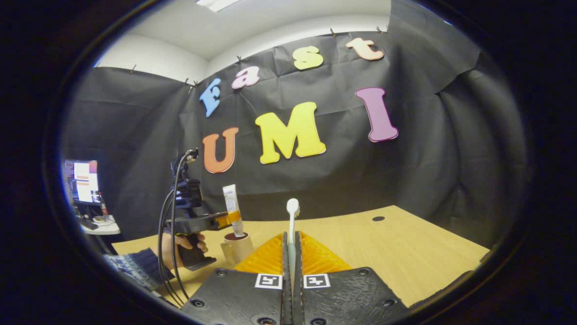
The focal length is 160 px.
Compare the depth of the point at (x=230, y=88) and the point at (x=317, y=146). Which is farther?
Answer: The point at (x=230, y=88)
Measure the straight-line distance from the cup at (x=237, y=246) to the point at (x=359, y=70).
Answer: 109.2 cm
